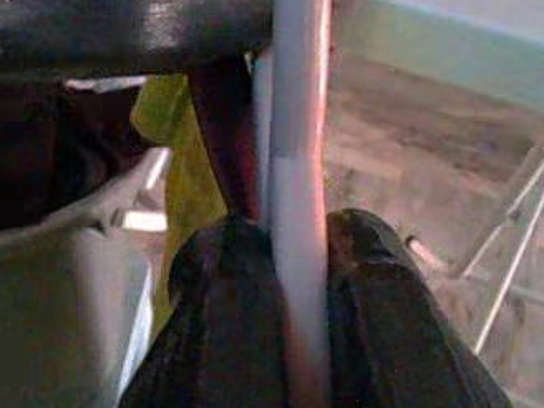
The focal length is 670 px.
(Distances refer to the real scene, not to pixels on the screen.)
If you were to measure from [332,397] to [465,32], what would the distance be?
0.37 m

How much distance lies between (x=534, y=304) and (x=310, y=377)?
125.5 cm

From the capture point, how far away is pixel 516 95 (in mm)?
413

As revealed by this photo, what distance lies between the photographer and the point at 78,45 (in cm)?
9.1

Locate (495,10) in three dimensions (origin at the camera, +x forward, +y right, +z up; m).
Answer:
(0.415, 0.136, 0.119)

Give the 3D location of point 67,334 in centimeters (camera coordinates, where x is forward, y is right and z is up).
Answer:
(56.0, -17.4, -11.0)

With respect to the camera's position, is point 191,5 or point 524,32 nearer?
point 191,5

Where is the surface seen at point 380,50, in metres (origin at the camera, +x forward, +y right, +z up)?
(0.427, 0.068, 0.098)

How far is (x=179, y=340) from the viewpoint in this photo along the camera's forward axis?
6.6cm

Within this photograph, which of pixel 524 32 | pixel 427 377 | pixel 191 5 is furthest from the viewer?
pixel 524 32

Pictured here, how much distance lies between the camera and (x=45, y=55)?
90 mm

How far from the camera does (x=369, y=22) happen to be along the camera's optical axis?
422 mm

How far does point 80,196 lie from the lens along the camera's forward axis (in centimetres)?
46.8

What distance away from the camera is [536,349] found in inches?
45.29

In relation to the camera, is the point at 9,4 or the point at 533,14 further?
the point at 533,14

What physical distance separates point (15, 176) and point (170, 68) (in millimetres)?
372

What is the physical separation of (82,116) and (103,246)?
0.10 m

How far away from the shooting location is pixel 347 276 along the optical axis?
75 millimetres

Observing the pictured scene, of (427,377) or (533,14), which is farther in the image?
(533,14)

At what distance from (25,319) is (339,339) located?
0.48 meters

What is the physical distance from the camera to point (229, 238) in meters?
0.08

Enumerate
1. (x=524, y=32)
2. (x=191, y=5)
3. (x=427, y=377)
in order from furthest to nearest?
1. (x=524, y=32)
2. (x=191, y=5)
3. (x=427, y=377)

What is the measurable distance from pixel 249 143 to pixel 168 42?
0.02m
